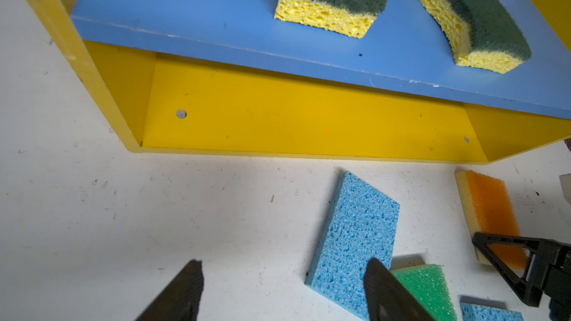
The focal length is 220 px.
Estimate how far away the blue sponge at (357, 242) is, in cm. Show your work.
Physical span ≈ 11.9 cm
Opposite edges: (337, 303), (376, 189)
Span in pixels = sqrt((376 - 337)^2 + (303 - 189)^2) = 120 px
Distance = focal length * physical span / span in pixels = 220 * 11.9 / 120 = 21.8 cm
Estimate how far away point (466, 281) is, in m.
0.272
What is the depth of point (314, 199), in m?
0.252
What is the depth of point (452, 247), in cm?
28.5
